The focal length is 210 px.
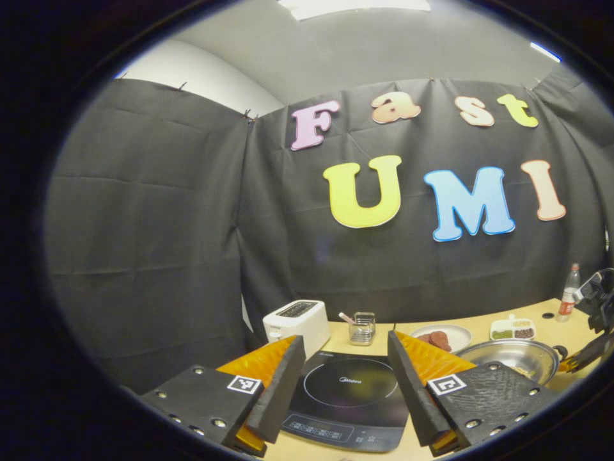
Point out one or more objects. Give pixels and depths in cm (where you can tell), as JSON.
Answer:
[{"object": "wire holder", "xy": [362, 328]}, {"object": "pot", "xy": [513, 359]}, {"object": "white toaster", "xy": [298, 323], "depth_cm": 53.0}, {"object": "cooktop", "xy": [348, 397]}]

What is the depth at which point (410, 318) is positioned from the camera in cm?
71.7

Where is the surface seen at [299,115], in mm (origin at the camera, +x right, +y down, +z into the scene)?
(-85, -812, 1100)

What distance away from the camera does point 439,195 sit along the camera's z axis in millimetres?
680

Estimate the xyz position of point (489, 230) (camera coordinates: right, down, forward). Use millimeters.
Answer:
(716, -4, 573)

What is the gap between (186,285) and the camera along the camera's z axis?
2.648 ft

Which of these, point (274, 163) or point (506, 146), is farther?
point (274, 163)

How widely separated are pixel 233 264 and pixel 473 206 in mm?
1180

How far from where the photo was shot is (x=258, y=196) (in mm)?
1091

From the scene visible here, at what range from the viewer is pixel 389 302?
764 mm

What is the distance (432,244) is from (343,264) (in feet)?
1.27

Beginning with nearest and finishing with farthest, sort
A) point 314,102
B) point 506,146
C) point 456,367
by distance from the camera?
point 456,367 → point 506,146 → point 314,102

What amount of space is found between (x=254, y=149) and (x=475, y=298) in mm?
1491

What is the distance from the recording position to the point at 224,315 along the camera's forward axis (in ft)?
2.96

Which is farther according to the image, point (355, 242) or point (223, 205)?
point (223, 205)

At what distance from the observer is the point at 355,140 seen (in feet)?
2.94

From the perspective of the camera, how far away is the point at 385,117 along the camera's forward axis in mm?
837

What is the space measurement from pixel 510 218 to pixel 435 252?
393 millimetres
